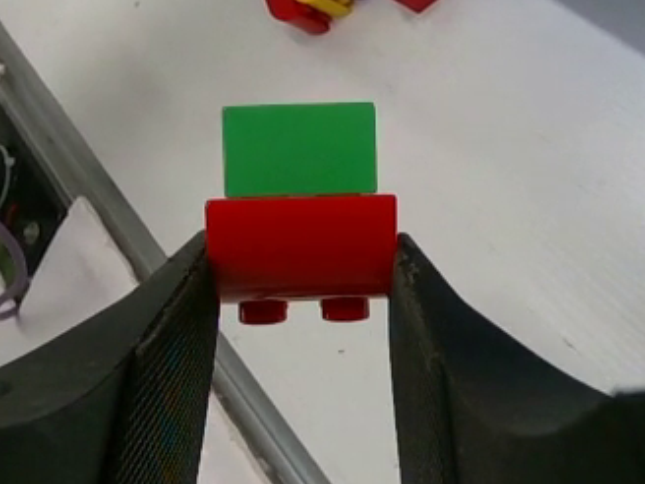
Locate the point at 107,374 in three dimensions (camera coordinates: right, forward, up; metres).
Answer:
(-0.023, 0.083, -0.014)

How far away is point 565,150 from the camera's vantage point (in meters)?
0.376

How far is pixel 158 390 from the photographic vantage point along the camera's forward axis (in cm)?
9.6

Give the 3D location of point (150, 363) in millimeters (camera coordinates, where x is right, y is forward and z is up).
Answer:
(-20, 93, -14)

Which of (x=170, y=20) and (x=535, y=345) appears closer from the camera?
(x=535, y=345)

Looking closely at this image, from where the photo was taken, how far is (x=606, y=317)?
0.358 metres

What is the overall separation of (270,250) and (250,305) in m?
0.016

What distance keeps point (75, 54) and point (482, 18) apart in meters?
0.400

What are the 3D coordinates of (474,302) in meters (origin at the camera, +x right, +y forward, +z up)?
(0.079, 0.402, -0.031)

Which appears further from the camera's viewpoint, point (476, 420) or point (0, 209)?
point (0, 209)

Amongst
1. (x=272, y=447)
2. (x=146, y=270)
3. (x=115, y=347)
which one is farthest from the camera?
(x=146, y=270)

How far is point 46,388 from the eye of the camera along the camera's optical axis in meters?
0.079

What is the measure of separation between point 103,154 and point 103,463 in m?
0.580

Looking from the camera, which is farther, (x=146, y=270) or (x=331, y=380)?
(x=146, y=270)

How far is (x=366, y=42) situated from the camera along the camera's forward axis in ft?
1.510

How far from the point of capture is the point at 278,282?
0.129m

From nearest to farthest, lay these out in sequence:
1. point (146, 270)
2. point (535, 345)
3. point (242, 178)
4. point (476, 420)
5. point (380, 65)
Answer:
point (476, 420) < point (242, 178) < point (535, 345) < point (380, 65) < point (146, 270)

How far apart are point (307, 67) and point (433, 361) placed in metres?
0.421

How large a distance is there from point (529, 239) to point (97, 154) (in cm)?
38.6

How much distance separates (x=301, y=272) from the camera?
0.128 m

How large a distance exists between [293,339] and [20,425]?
1.382 ft

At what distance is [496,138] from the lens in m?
0.400

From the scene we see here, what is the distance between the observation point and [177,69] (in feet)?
1.881
